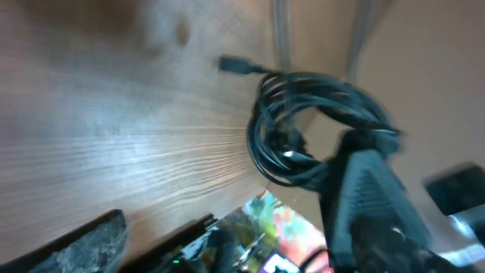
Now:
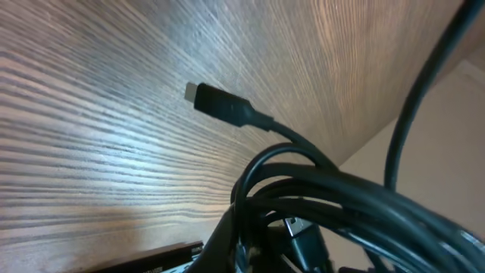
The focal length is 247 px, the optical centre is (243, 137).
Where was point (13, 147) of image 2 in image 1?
[18, 200]
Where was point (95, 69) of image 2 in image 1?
[57, 122]
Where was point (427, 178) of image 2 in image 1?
[399, 98]
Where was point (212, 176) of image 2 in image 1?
[196, 161]
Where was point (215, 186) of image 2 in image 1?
[202, 167]
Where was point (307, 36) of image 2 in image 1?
[233, 22]
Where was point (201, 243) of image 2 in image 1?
[211, 215]
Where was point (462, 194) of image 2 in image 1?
[432, 104]
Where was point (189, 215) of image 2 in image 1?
[189, 197]
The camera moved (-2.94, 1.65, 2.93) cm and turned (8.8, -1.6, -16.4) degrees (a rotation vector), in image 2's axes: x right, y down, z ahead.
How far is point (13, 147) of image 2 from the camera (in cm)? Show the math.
In image 1: (18, 200)
Lens distortion: small
With the camera's turn undone = (18, 200) rotated by (-8.8, 1.6, 16.4) degrees = (10, 172)
Shift in y = 172 - 147 = 25 px
Pixels from centre = 172 - 137 = 35 px
Depth = (focal length * move down - pixels from centre * move ahead) / shift = (247 * 1.65 - 35 * 2.93) / 25 = (407.55 - 102.55) / 25 = 305 / 25 = 12.2 cm
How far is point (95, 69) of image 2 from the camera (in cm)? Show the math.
In image 1: (57, 122)
Lens distortion: small
With the camera's turn undone = (57, 122) rotated by (-8.8, 1.6, 16.4) degrees = (76, 110)
Shift in y = 110 - 69 = 41 px
Pixels from centre = 110 - 137 = -27 px
Depth = (focal length * move down - pixels from centre * move ahead) / shift = (247 * 1.65 - (-27) * 2.93) / 41 = (407.55 - (-79.11)) / 41 = 486.66 / 41 = 11.9 cm
